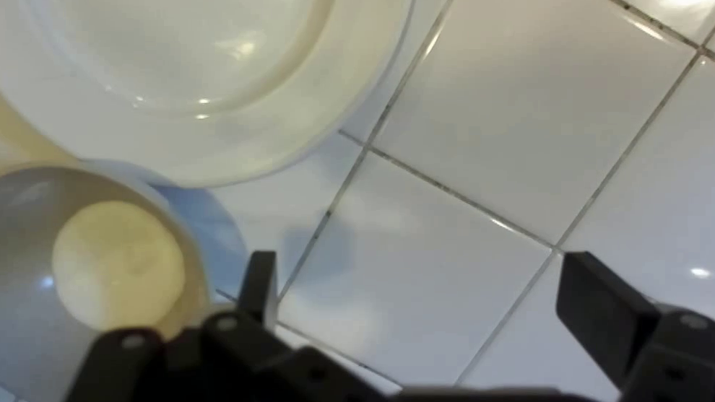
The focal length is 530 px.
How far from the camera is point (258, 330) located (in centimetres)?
11.2

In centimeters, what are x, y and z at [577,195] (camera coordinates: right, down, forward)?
(10.9, -0.3, 27.3)

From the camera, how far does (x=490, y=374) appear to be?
0.30m

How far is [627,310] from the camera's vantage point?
13.1 centimetres

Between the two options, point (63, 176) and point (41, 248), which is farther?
point (41, 248)

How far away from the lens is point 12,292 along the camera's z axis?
11.15 inches

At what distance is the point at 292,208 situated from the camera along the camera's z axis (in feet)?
0.91

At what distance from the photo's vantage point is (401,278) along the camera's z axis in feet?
0.94

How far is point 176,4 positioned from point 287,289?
0.15 meters

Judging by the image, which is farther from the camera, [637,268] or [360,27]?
[637,268]

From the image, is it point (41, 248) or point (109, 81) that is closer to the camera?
point (109, 81)

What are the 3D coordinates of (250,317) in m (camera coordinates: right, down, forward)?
(-0.024, 0.026, 0.118)

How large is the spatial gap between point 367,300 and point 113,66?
177mm

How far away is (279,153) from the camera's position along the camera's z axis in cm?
25.2

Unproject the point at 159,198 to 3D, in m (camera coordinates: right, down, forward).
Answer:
(-0.095, -0.001, 0.247)

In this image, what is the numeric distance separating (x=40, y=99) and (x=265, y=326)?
0.19m

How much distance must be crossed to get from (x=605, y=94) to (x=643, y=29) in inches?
1.25

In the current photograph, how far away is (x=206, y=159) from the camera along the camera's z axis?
0.828 ft

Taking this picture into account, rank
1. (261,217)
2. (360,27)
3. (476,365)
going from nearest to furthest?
(360,27), (261,217), (476,365)

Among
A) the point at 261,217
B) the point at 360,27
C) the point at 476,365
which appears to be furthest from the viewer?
the point at 476,365

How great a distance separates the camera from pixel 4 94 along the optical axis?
0.24 meters

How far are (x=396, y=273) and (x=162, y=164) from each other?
0.13 meters

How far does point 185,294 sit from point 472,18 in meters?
0.20
